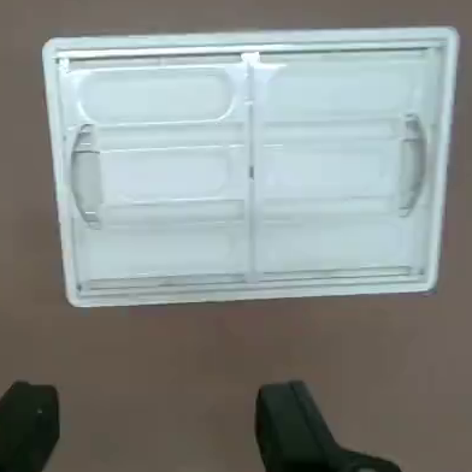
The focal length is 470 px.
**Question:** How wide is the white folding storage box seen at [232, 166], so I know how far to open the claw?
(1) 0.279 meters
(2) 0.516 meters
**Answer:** (1)

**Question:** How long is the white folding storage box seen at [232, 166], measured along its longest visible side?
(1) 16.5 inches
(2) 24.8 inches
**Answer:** (1)

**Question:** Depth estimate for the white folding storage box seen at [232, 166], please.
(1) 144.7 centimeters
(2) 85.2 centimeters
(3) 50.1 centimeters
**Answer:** (3)

